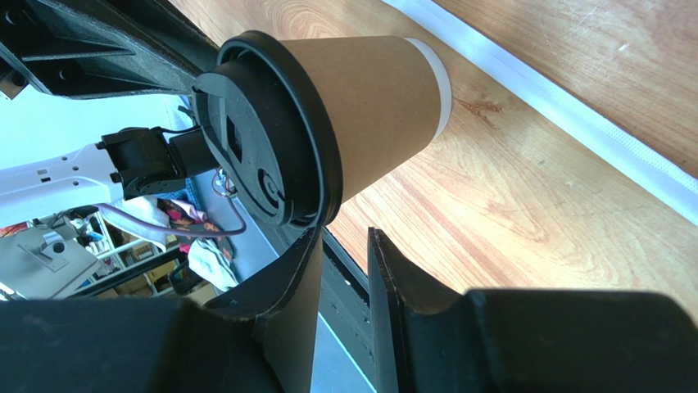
The horizontal offset in the image from the tool tip to the black lid is 2.9 centimetres to the left.
The remaining forward travel before the fingers are even with the black lid is 1.9 centimetres.
